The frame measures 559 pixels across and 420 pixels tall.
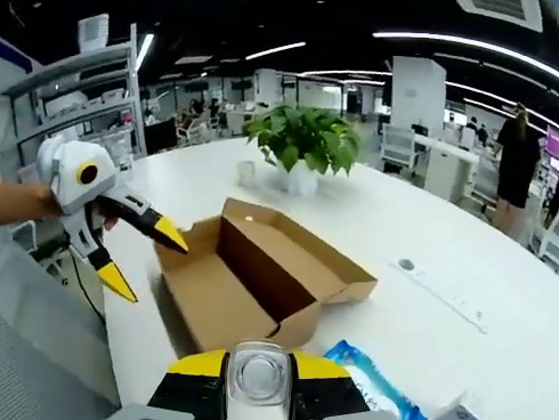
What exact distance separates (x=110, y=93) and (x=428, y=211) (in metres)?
3.760

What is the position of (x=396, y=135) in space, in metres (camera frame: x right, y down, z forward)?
(1.619, -1.064, 2.967)

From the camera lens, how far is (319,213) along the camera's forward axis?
27.60 inches

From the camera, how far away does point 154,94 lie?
5.370 meters

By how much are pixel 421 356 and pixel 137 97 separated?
243.4 centimetres

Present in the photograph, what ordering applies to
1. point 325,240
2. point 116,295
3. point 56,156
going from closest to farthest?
point 56,156, point 116,295, point 325,240

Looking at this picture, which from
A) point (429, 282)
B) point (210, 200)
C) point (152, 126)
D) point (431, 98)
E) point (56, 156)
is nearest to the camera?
point (56, 156)

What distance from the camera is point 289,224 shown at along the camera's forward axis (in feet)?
1.832

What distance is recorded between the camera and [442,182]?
2.579 m

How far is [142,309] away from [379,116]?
241.48 inches

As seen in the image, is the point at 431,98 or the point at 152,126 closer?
the point at 152,126

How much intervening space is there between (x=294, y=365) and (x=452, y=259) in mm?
622

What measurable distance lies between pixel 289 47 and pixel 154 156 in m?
4.974

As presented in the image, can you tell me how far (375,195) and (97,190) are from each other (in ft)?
2.808

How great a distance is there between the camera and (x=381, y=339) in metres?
0.321

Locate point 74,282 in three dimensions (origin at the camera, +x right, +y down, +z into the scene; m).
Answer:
(-1.568, 0.509, 1.301)

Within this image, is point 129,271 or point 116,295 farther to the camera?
point 129,271

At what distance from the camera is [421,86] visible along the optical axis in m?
4.268

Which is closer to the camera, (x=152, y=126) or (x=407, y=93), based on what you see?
(x=152, y=126)

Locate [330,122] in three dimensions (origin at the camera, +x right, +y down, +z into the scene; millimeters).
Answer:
(160, -273, 709)

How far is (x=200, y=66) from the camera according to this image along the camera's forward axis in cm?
544.9

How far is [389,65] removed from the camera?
15.624 ft

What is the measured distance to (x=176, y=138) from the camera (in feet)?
8.735
